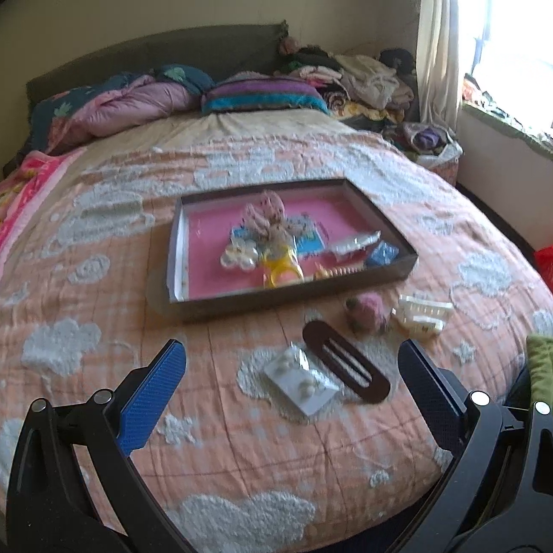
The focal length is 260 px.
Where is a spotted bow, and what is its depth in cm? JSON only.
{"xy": [267, 212], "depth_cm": 36.7}
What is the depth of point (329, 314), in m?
0.289
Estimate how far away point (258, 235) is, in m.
0.348
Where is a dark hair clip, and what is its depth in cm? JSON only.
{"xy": [346, 368], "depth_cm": 23.4}
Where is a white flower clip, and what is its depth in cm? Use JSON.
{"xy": [239, 255], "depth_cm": 31.1}
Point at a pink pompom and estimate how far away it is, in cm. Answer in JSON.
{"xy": [367, 312], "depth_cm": 26.4}
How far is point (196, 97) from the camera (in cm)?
104.4
